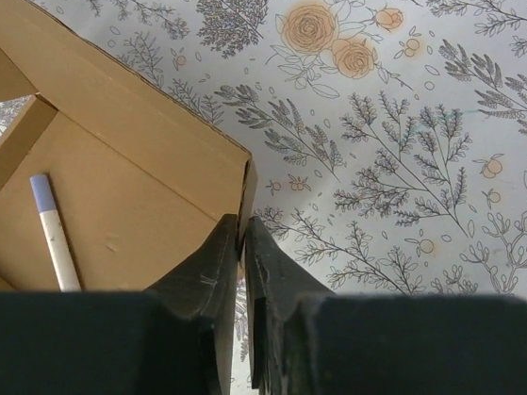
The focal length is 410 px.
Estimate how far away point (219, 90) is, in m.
0.31
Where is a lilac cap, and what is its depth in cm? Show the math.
Location: (41, 187)
Endpoints: (37, 174), (47, 210)
Size in pixels = √((47 - 37)² + (210 - 174)²) = 37 px
Actual size ≈ 2.9 cm
Depth = focal length × actual size / size in pixels = 410 × 2.9 / 37 = 32.1 cm
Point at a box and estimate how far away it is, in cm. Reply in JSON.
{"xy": [129, 234], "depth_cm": 30.1}
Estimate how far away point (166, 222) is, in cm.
29.7
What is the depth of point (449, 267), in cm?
26.7
